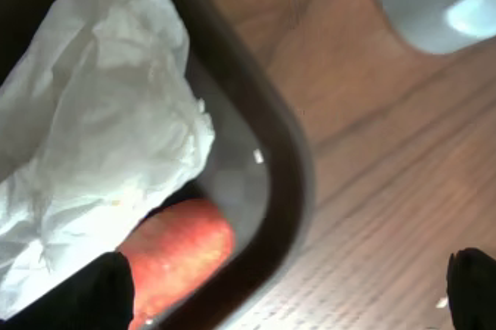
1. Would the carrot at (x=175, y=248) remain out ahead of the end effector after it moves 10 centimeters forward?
no
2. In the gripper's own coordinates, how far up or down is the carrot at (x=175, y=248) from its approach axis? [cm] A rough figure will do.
down by 4 centimeters
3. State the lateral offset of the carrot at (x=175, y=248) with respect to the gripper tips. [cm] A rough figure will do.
left by 4 centimeters
